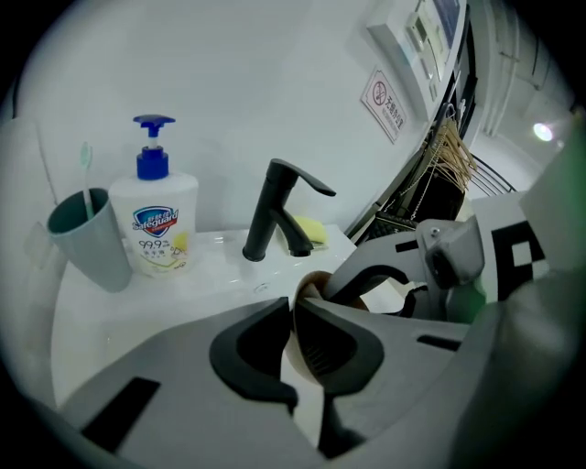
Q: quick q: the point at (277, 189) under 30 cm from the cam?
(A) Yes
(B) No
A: A
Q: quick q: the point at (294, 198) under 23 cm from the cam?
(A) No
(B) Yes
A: A
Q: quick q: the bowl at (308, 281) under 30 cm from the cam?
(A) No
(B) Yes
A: B
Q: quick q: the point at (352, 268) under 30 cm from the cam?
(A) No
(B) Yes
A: B
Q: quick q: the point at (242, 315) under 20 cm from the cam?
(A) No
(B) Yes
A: B
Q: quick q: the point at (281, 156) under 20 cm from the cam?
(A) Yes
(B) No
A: B
